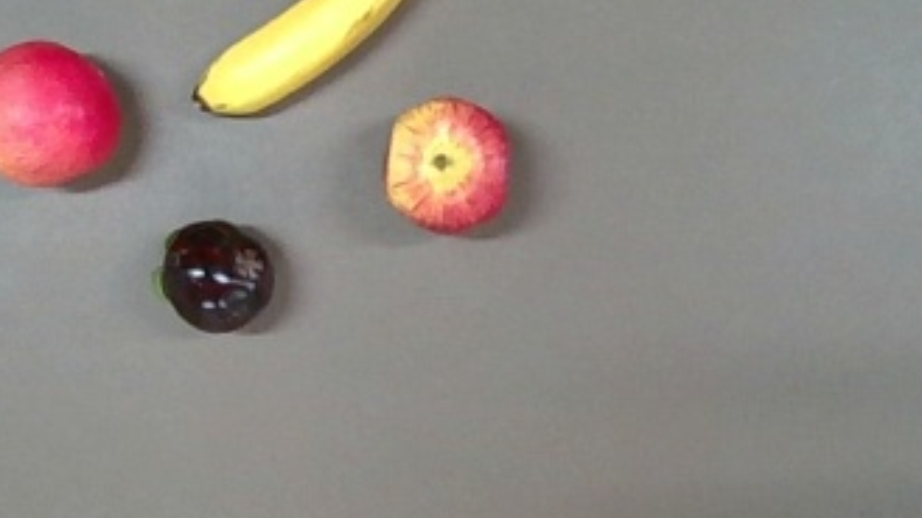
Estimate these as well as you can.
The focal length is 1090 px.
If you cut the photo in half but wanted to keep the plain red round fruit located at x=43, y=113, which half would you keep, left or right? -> left
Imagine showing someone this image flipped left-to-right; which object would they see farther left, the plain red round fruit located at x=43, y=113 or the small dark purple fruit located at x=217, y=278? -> the small dark purple fruit
